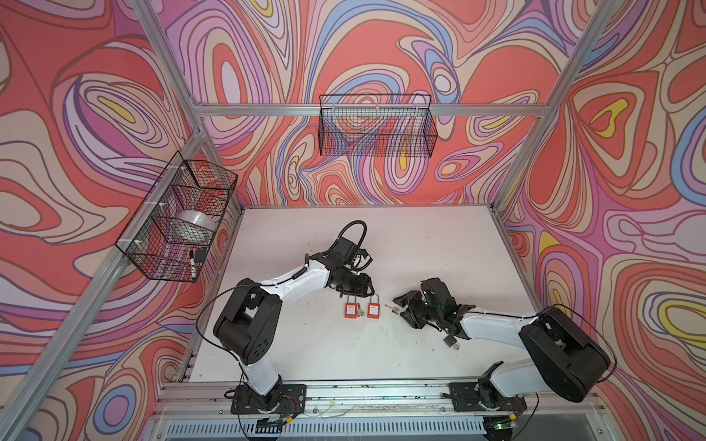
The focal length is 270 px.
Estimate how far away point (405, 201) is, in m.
1.273
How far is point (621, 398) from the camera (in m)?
0.689
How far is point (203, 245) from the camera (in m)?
0.772
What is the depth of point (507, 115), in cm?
98.1
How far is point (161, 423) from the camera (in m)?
0.708
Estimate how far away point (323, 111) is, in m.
0.907
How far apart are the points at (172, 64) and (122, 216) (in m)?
0.479
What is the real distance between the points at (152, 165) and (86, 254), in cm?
28.8
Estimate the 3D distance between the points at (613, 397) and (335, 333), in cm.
76.7
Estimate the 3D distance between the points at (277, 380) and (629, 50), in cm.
119.3
